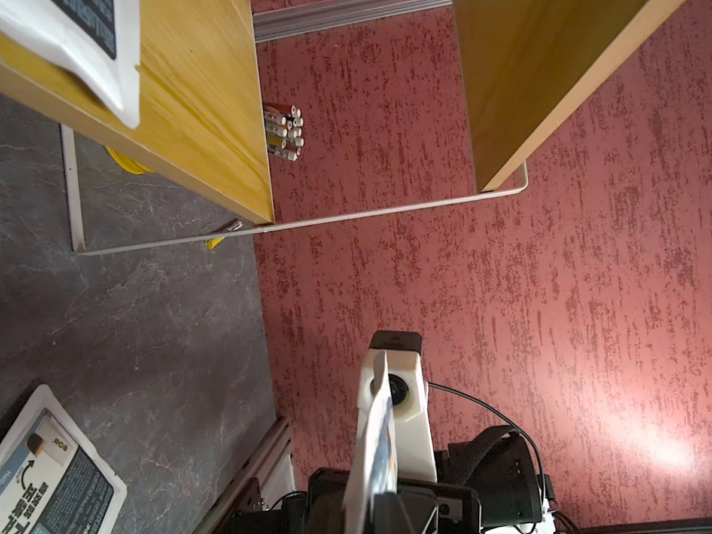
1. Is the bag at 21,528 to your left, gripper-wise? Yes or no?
yes
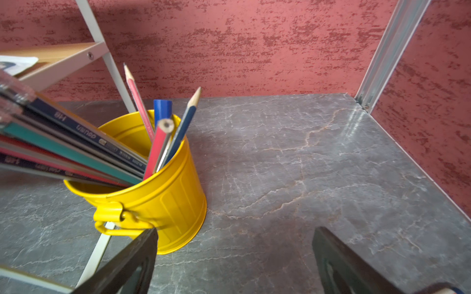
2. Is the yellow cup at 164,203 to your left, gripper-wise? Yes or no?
yes
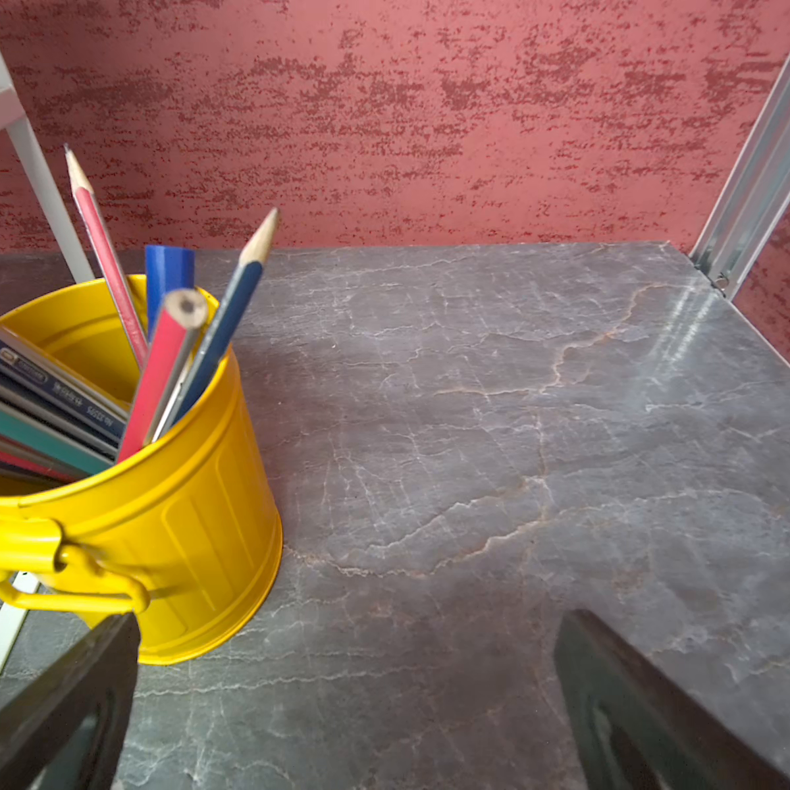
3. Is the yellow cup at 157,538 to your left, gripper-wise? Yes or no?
yes
